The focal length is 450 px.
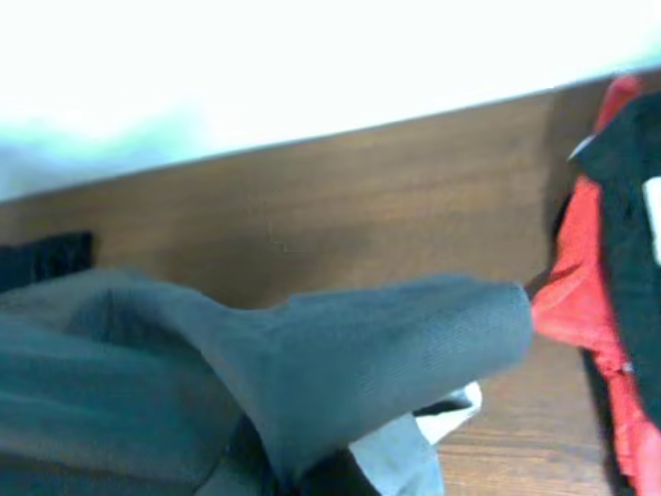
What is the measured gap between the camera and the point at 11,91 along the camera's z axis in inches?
21.84

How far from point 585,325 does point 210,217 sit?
19.57 inches

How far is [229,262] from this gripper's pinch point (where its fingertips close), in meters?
0.555

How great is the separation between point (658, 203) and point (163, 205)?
637 millimetres

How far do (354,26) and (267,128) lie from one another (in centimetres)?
21.4

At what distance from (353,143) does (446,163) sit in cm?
13.3

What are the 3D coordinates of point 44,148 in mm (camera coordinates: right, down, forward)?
(-467, -163, 683)

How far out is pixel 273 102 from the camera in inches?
23.37

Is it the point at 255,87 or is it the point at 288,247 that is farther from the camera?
the point at 288,247

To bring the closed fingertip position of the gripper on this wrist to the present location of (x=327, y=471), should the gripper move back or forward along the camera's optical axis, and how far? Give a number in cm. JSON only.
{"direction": "back", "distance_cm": 3.5}

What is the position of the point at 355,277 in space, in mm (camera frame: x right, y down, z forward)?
(30, 37, 570)

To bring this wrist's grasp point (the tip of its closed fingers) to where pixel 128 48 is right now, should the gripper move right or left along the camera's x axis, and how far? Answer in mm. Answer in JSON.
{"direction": "left", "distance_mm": 224}

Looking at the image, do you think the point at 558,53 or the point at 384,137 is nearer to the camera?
the point at 558,53

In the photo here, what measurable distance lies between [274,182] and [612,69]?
1.437 feet

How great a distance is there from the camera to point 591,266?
0.470 metres

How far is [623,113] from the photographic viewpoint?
1.512ft

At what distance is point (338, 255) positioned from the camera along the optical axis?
58.8cm

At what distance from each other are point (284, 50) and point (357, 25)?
0.087m

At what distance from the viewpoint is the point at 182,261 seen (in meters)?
0.658

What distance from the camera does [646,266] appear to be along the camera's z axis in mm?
443

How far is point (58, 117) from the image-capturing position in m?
0.611

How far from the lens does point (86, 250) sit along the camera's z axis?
2.348 ft

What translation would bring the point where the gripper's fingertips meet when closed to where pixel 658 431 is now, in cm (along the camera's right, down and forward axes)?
(28.7, 12.2, 31.3)

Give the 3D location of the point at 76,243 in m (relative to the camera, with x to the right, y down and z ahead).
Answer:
(-0.429, -0.008, 0.712)

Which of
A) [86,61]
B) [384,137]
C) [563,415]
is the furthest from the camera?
[384,137]

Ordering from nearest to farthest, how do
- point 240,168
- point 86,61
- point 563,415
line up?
point 563,415
point 86,61
point 240,168

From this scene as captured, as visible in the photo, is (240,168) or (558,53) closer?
(558,53)
